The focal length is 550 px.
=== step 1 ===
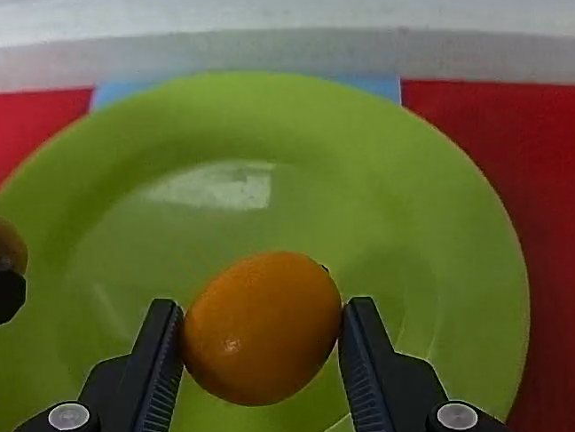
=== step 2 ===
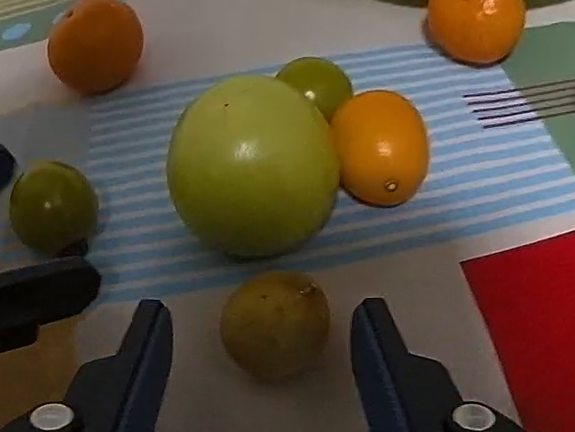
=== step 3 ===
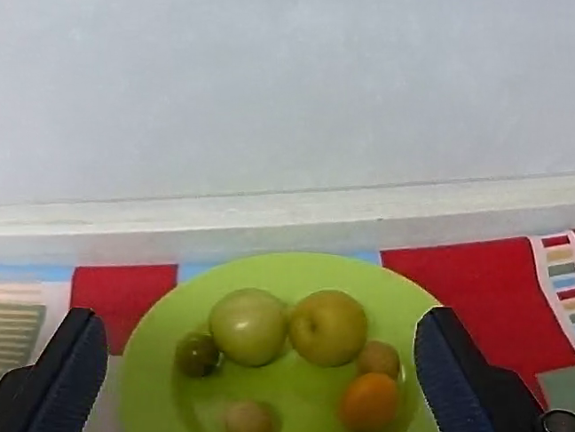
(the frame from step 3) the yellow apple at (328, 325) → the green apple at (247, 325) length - 1.9 inches
